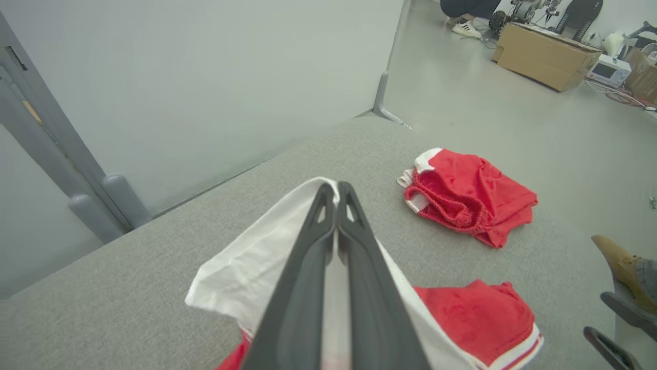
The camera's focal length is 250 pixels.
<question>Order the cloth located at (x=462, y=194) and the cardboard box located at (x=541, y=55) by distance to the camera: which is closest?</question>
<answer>cloth</answer>
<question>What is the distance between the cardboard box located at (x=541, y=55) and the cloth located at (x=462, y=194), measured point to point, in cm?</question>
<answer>228.1</answer>
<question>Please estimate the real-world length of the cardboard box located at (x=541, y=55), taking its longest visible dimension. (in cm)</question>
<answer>67.8</answer>
